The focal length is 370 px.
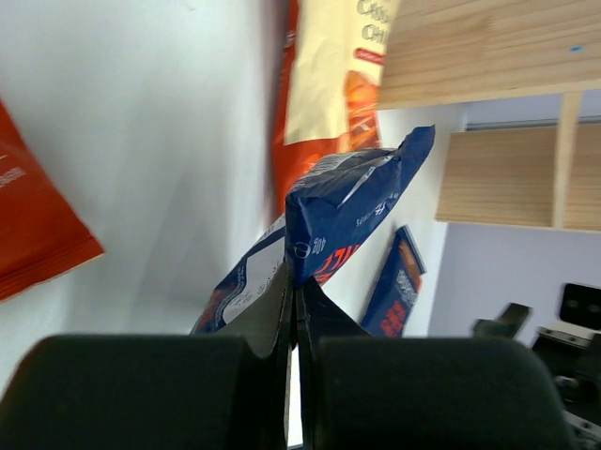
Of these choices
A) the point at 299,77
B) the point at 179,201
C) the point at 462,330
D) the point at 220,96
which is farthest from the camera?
the point at 462,330

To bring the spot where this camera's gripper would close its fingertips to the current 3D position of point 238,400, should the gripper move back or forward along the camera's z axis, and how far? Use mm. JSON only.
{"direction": "back", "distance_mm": 113}

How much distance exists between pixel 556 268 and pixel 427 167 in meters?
0.366

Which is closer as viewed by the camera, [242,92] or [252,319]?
[252,319]

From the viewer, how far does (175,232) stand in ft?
0.788

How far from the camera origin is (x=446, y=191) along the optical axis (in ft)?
2.460

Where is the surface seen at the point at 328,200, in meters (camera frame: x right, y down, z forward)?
(0.008, -0.009, 0.114)

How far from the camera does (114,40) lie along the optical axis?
19.8 cm

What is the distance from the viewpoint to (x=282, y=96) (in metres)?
0.296

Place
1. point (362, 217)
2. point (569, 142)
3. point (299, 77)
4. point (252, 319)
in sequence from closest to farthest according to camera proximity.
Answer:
point (252, 319) < point (362, 217) < point (299, 77) < point (569, 142)

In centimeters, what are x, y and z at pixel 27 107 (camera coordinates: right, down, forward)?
(-12.8, -5.6, 16.8)

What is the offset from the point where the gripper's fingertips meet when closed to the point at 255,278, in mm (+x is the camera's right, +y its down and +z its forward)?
(-18, 3, 9)

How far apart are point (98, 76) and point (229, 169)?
105 mm

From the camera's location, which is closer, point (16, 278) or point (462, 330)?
point (16, 278)

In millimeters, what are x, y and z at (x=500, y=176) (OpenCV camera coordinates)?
(383, -100, 702)

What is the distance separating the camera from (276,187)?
0.305 meters

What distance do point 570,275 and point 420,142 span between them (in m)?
0.769

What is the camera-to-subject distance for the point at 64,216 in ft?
0.534

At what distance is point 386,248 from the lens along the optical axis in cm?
54.0

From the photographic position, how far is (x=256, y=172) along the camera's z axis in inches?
11.77

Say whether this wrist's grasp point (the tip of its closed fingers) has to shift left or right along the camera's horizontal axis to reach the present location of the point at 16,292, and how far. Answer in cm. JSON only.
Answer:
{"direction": "left", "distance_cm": 11.7}

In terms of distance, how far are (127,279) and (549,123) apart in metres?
0.897

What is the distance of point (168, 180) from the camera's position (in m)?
0.233

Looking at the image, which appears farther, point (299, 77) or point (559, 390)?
point (559, 390)

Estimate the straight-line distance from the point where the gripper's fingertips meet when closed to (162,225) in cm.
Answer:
12.2

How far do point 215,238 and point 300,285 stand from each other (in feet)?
0.539

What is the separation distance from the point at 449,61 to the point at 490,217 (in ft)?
1.276
